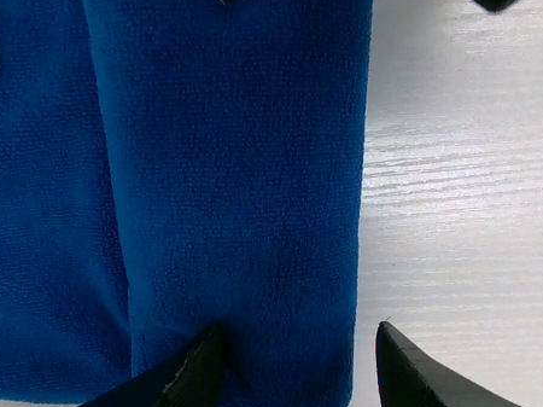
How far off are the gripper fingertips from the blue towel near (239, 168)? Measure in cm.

5.3 cm

